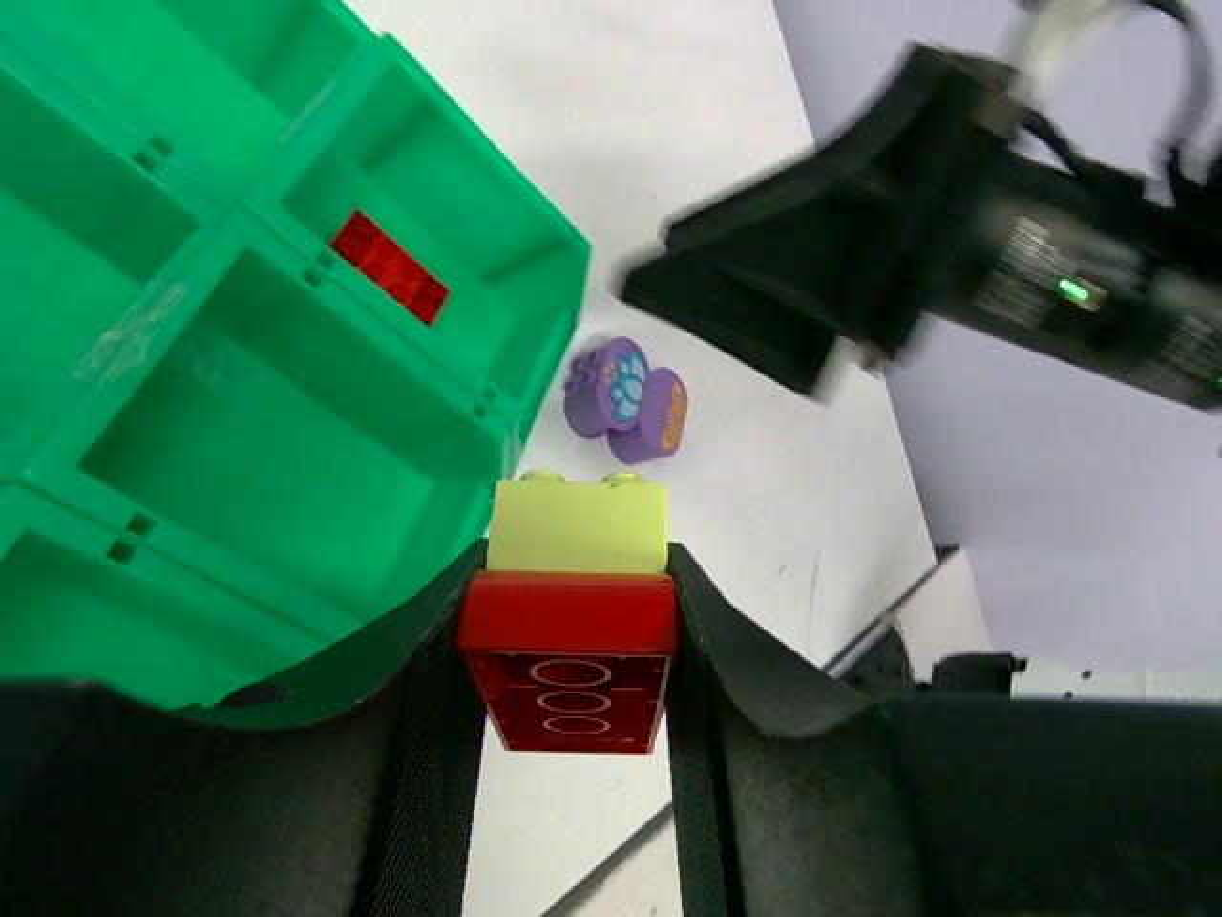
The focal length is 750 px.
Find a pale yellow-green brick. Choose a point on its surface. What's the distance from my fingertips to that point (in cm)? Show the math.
Where the fingertips would meet: pixel (578, 552), depth ≈ 14.9 cm
Pale yellow-green brick: pixel (577, 526), depth ≈ 13.2 cm
Forward = object depth − fingertip depth = 13.2 − 14.9 = -1.7 cm
Right of the fingertips ≈ 0.0 cm
Down from the fingertips ≈ -0.7 cm
Distance = √(forward² + right² + down²) = √((-1.7)² + 0.0² + (-0.7)²) = 1.8 cm
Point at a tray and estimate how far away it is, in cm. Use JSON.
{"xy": [212, 402], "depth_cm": 32.9}
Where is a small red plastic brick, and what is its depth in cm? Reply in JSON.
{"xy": [568, 660], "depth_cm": 11.7}
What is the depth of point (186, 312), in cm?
25.5
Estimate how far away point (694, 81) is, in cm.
63.8
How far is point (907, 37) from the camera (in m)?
0.72
